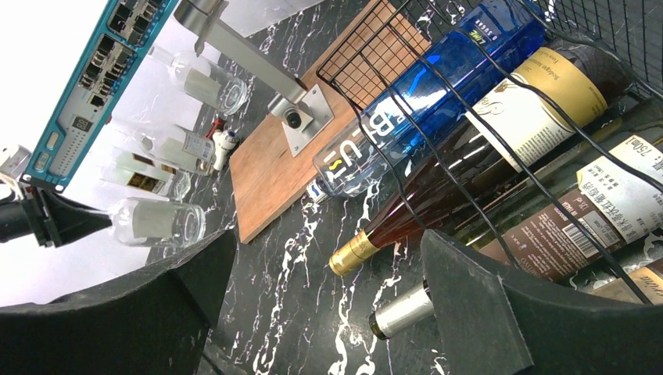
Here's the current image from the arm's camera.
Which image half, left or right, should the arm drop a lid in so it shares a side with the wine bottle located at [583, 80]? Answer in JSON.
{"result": "right"}
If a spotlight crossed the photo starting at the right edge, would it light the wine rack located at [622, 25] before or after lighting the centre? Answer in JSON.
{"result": "before"}
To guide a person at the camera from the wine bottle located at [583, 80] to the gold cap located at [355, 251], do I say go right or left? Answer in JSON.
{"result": "left"}
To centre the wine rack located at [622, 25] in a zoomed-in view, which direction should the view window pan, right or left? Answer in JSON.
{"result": "right"}
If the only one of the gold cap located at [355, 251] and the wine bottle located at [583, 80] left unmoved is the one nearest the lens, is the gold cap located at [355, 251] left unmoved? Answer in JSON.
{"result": "no"}
